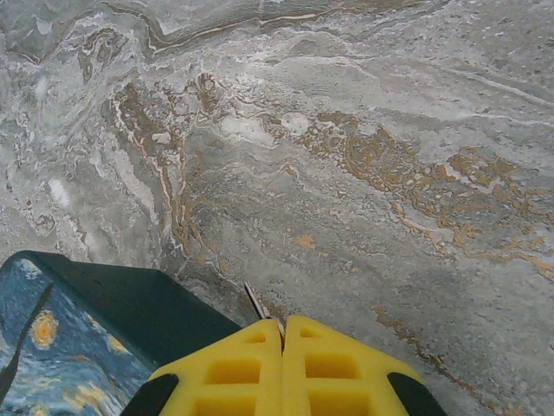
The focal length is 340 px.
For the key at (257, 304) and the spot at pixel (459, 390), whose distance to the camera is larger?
the key at (257, 304)
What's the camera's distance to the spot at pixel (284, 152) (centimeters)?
about 18.5 cm
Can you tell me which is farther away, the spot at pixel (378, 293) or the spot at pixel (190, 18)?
the spot at pixel (190, 18)
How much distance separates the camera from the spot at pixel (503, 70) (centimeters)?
about 15.1 cm
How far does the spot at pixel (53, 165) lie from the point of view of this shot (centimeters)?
about 26.2 cm
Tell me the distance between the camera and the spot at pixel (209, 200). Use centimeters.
about 19.6 cm
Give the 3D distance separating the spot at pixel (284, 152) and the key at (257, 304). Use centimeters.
about 8.1 cm
